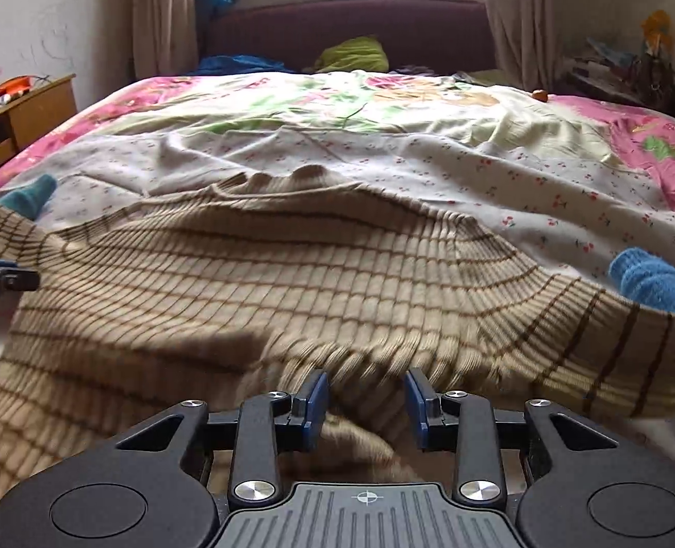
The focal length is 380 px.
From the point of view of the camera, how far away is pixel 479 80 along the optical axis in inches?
63.46

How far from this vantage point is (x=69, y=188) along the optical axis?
17.53 inches

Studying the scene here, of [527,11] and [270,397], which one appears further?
[527,11]

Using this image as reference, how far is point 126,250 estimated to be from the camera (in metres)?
0.335

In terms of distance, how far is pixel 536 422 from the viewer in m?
0.073

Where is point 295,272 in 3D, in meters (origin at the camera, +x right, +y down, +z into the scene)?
(-0.032, -0.001, 0.295)

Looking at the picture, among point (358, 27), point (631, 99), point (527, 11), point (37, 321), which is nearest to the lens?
point (37, 321)

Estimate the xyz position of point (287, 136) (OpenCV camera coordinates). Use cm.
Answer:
(-7.5, -19.9, 53.3)

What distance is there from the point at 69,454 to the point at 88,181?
0.431 metres

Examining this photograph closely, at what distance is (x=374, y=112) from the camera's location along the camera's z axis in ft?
2.064

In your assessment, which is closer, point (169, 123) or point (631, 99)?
point (169, 123)

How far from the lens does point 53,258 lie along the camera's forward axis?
1.038 feet

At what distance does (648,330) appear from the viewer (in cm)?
16.3

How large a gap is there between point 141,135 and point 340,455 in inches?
26.14

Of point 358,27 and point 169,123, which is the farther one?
point 358,27

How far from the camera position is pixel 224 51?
1980 mm

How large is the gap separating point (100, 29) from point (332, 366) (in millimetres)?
2603

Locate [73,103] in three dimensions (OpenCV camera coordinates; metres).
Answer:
(-1.141, -0.727, 1.245)

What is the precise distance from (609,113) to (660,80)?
0.498 metres

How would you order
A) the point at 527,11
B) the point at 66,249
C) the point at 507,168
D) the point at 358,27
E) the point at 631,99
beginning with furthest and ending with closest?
the point at 358,27
the point at 527,11
the point at 631,99
the point at 507,168
the point at 66,249

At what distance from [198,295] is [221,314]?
3.5cm

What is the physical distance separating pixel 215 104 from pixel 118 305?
715 millimetres

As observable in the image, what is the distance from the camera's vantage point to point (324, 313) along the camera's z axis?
256 millimetres
